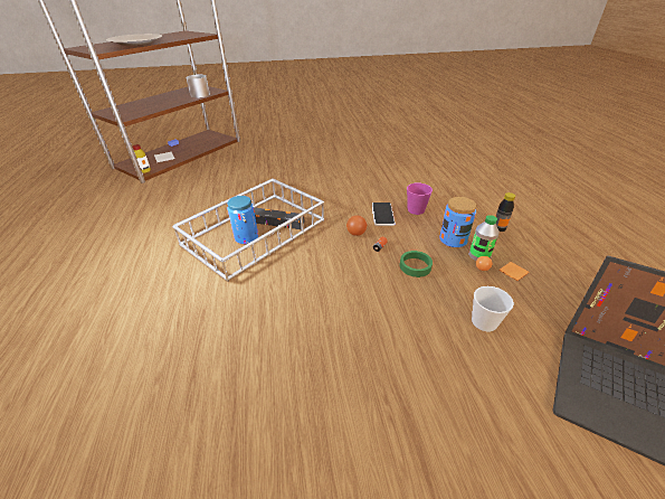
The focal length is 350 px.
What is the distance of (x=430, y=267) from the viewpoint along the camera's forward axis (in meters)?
1.014

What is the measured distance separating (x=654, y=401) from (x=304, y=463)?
69.8 cm

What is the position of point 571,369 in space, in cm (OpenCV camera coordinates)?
(51.4, 25.8, 75.9)

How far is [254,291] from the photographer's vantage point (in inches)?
38.41

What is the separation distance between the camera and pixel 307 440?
661 millimetres

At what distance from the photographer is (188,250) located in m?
1.107

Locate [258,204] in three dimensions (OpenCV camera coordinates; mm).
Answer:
(-276, -169, 1324)

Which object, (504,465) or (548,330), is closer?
(504,465)

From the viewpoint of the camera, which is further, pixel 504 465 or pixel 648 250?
pixel 648 250

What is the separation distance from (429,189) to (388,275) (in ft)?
1.353

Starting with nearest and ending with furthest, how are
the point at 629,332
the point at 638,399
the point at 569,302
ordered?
1. the point at 638,399
2. the point at 629,332
3. the point at 569,302

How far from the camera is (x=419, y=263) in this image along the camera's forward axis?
1060mm

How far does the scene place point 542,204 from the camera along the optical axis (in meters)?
1.315

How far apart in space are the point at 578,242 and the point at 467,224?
389 mm

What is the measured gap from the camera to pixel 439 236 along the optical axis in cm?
115.1

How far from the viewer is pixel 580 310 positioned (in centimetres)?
80.1

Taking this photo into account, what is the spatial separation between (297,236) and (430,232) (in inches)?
17.46
